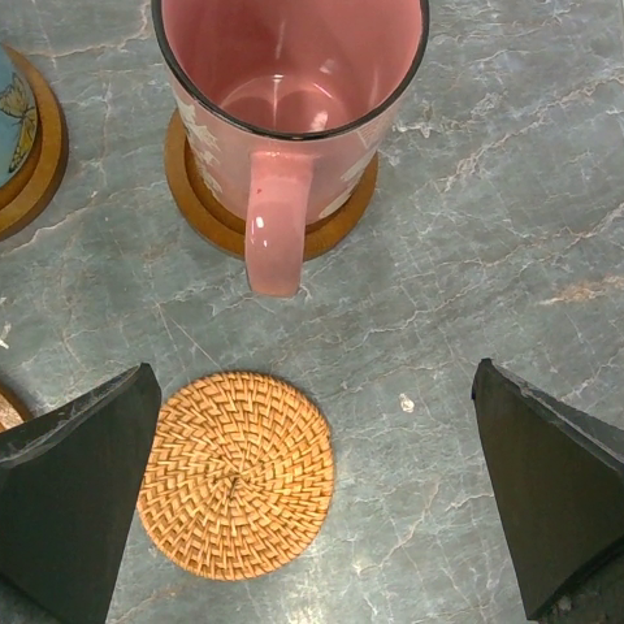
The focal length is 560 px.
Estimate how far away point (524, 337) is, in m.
0.302
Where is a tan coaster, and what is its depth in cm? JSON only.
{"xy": [221, 228], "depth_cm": 28.0}
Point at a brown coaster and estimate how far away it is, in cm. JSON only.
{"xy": [233, 503], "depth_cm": 27.1}
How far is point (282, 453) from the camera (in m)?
0.276
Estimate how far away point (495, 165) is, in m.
0.311
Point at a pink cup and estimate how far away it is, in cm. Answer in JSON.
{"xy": [290, 68], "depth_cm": 27.6}
